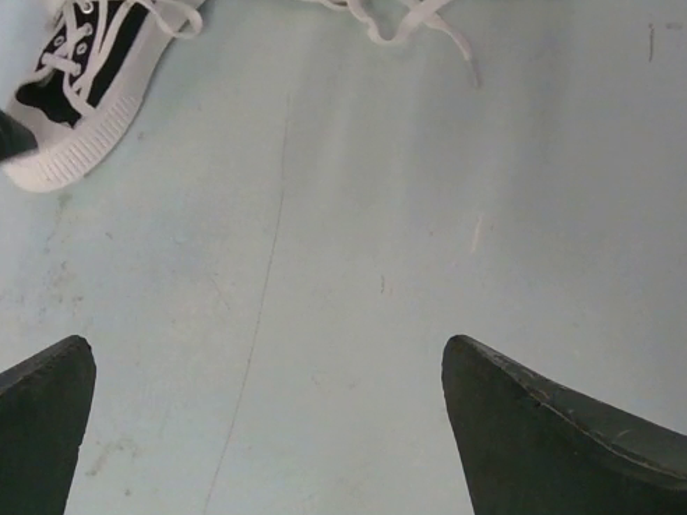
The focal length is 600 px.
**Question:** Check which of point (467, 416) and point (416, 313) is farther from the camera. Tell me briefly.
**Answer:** Checking point (467, 416) against point (416, 313), the farther from the camera turns out to be point (416, 313).

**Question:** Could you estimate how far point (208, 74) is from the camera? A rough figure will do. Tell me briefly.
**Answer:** The z-distance from the camera to point (208, 74) is 41cm.

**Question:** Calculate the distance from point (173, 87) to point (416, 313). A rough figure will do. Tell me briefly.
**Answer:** Measured point to point, point (173, 87) and point (416, 313) are 24cm apart.

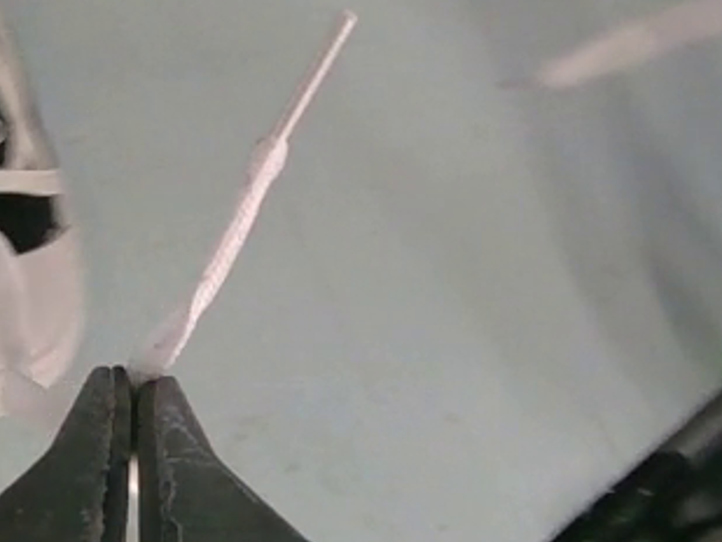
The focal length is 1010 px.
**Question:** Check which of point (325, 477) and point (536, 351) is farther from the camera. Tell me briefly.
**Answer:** Checking point (325, 477) against point (536, 351), the farther from the camera turns out to be point (536, 351).

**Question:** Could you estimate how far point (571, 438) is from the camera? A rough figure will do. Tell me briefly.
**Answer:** The z-distance from the camera to point (571, 438) is 48cm.

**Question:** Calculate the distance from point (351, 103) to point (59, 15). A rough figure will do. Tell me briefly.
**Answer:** Measured point to point, point (351, 103) and point (59, 15) are 13cm apart.

